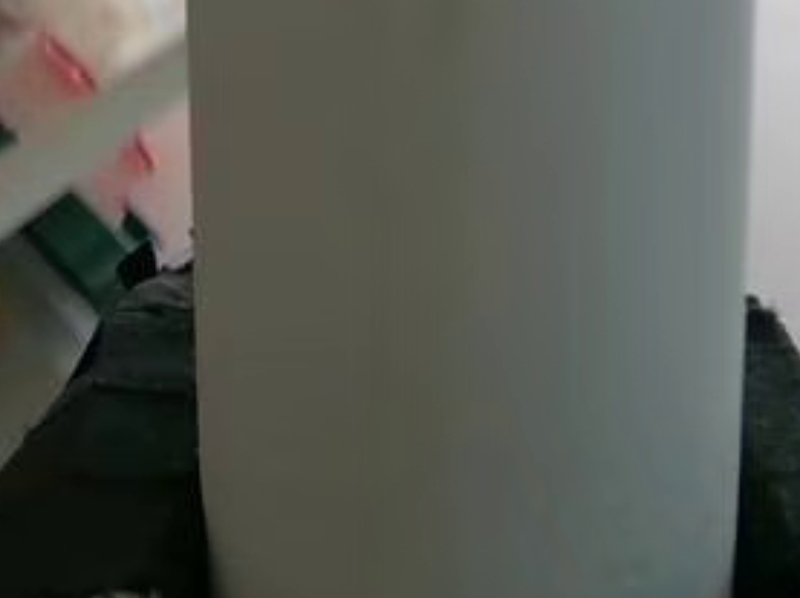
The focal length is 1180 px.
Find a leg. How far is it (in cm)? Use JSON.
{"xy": [466, 143], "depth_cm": 5.6}
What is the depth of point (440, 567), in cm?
5.7
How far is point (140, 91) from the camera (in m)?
0.574
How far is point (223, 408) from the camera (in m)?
0.062
